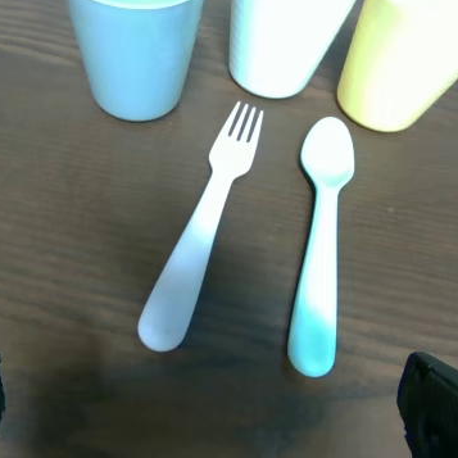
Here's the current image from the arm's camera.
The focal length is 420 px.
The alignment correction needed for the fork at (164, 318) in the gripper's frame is 1.3cm left and 5.1cm down.
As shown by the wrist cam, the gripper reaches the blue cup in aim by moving up.
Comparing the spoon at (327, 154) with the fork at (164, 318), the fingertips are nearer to the fork.
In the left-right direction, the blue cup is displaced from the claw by 2.7cm left.
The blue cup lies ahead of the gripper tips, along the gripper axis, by 14.7cm.
